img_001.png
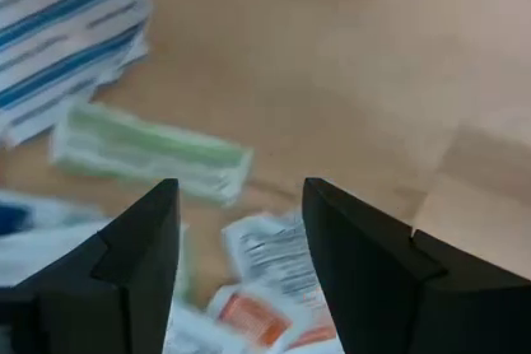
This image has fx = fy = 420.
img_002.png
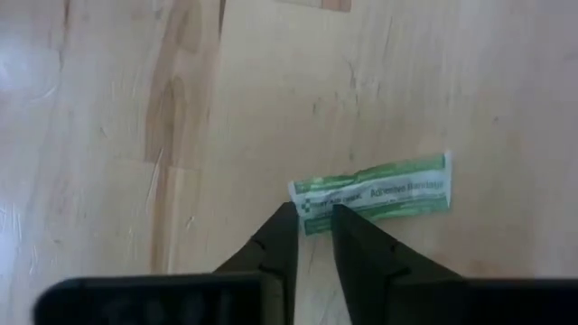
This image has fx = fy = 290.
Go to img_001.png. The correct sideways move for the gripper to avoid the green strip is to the right.
